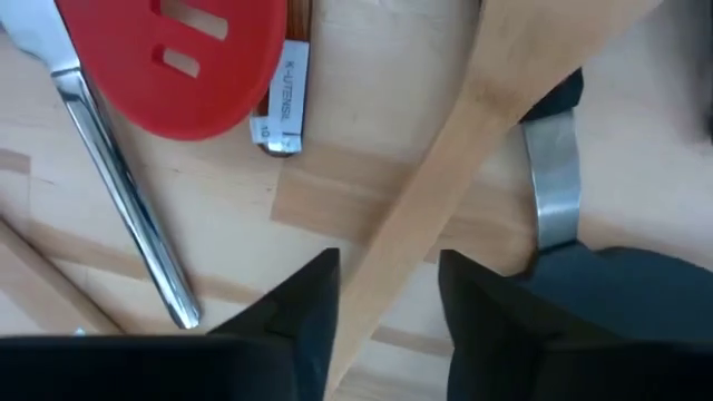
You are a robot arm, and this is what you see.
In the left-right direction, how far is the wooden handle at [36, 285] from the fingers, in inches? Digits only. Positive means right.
-5.9
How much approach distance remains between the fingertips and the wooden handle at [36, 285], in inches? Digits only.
1.5
